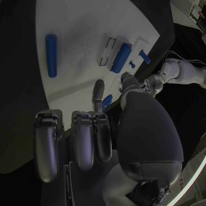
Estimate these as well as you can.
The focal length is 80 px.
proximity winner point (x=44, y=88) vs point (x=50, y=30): point (x=50, y=30)
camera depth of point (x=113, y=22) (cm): 12
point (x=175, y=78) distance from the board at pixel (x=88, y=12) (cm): 48
